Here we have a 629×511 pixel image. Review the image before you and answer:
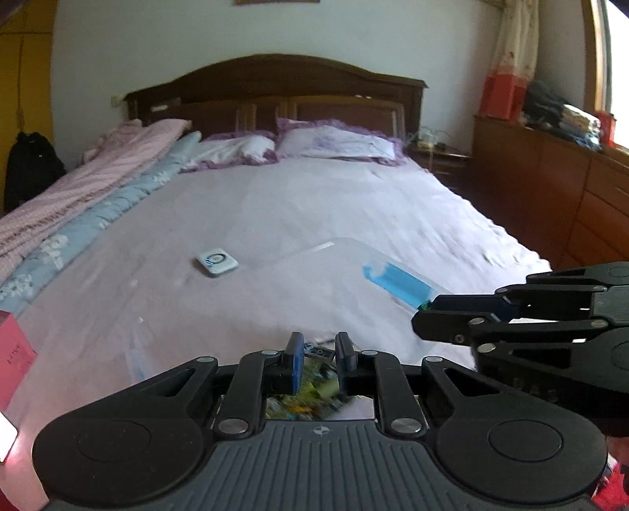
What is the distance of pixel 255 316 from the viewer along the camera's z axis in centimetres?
45.3

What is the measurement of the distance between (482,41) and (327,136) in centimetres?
151.5

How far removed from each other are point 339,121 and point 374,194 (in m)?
0.981

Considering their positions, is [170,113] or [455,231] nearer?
[455,231]

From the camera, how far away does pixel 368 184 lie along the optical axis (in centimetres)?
111.0

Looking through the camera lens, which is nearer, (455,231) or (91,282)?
(91,282)

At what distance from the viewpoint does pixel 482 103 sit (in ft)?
5.634

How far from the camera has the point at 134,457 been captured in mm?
42

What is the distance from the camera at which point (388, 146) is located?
1.621m

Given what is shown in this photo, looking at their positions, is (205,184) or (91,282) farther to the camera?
(205,184)

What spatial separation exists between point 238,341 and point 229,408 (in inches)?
14.07

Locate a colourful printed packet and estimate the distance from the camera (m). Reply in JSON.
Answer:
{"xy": [311, 377], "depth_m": 0.333}

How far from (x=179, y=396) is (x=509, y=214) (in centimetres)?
194.7

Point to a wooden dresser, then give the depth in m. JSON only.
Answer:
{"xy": [550, 188], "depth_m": 1.198}

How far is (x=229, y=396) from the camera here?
0.072 metres

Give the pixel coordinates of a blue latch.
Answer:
(397, 282)

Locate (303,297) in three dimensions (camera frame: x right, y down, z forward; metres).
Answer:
(-0.031, 0.046, 0.499)

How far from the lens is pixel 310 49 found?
1.531 meters

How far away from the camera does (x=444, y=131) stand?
5.589ft

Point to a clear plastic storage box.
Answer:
[346, 271]

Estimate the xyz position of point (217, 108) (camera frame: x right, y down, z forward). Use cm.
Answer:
(-67.8, -105.2, 161.5)

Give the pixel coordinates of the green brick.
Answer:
[424,305]
